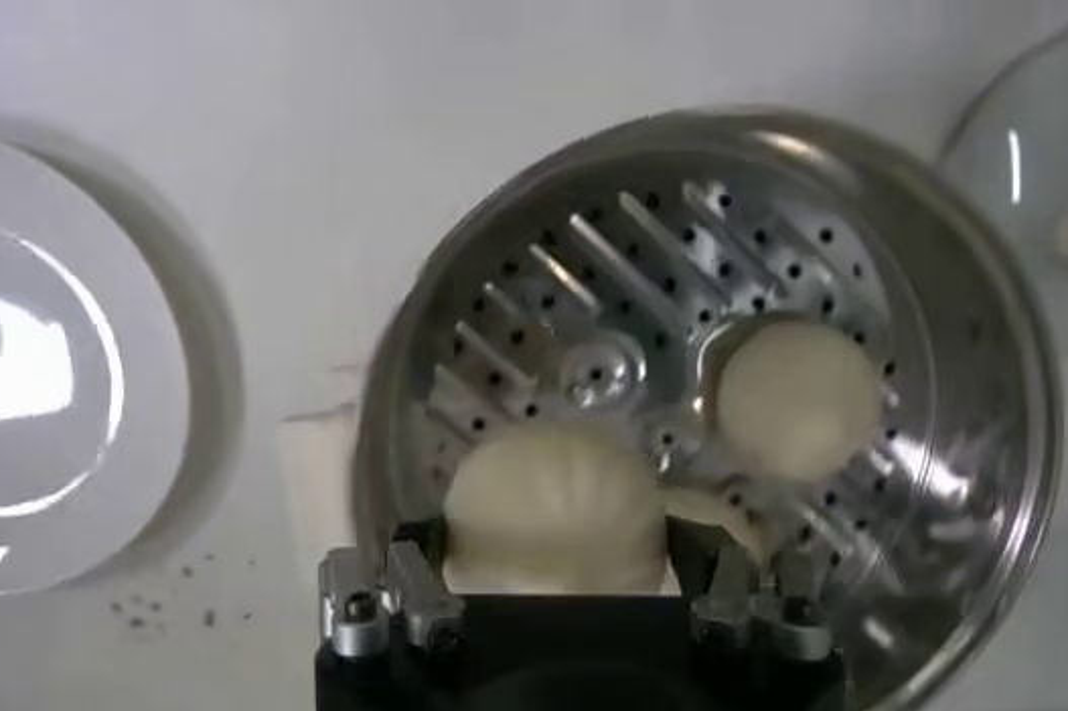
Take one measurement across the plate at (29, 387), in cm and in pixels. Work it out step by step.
True size: about 30.4 cm
Opposite edges: (30, 156), (30, 590)
Size in pixels = 590 - 156 = 434 px
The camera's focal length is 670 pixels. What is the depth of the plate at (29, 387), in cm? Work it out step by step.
Distance = focal length * true size / size in pixels = 670 * 30.4 / 434 = 46.9 cm
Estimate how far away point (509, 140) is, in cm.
44.8
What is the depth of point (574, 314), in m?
0.327
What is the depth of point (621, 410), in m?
0.339
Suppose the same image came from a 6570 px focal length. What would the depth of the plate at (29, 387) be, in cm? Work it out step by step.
Distance = focal length * true size / size in pixels = 6570 * 30.4 / 434 = 460.2 cm
